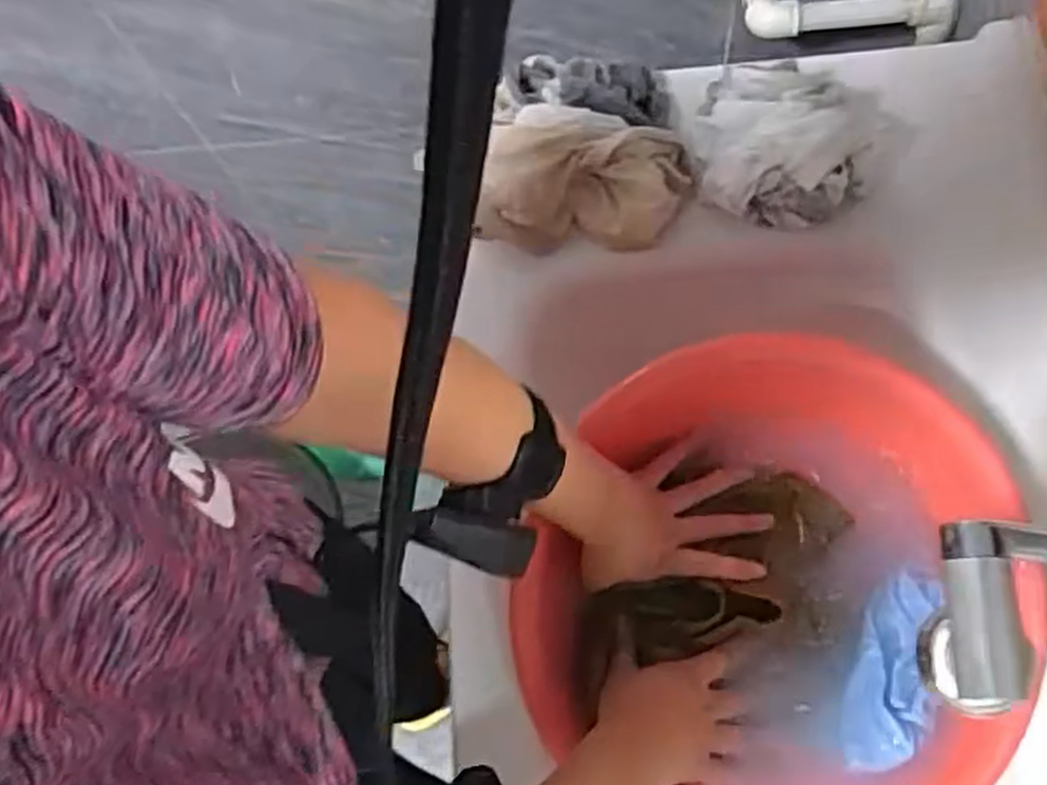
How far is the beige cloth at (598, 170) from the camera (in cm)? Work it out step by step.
Edge pixels: (482, 178), (693, 178)
Physical size ≈ 16.9 cm
Size in the image = 693 - 482 = 211 px
Focal length ≈ 840 px
Depth = focal length · physical size / size in the image = 840 · 16.9 / 211 = 67.3 cm
